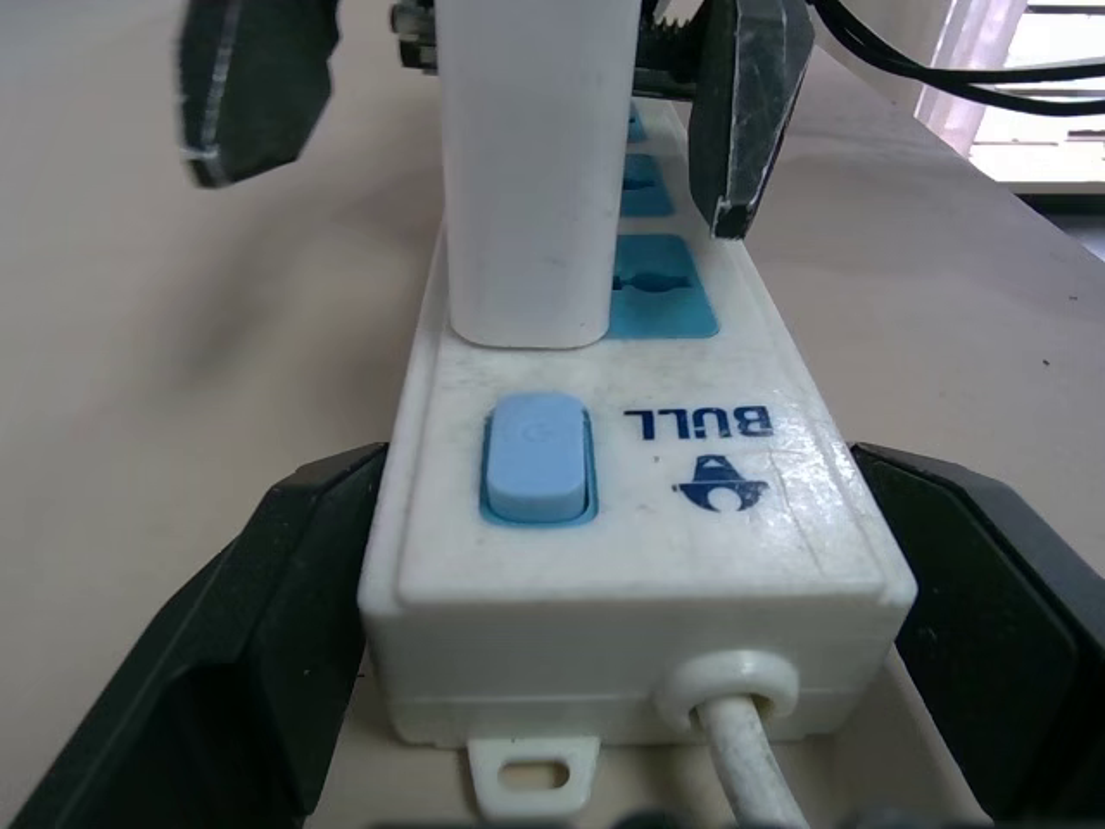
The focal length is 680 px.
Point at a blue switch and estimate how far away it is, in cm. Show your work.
Pixel: (537, 458)
Endpoints: (486, 458), (591, 458)
Span in the image = 591 - 486 = 105 px
True span ≈ 1.2 cm
Distance = focal length · true span / span in the image = 680 · 1.2 / 105 = 7.8 cm
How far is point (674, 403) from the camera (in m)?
0.090
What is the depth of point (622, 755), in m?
0.086
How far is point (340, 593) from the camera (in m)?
0.079
